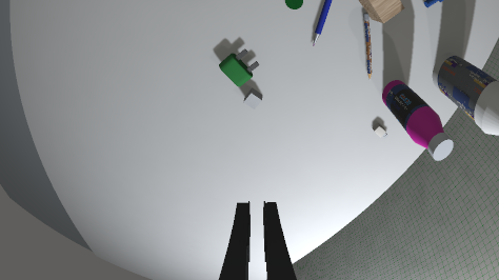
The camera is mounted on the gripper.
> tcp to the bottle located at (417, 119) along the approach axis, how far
3.9 inches from the fingertips.
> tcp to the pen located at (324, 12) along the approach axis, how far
7.0 inches from the fingertips.
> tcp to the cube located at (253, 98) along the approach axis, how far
7.6 inches from the fingertips.
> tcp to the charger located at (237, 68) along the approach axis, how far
7.3 inches from the fingertips.
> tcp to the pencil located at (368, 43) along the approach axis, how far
7.1 inches from the fingertips.
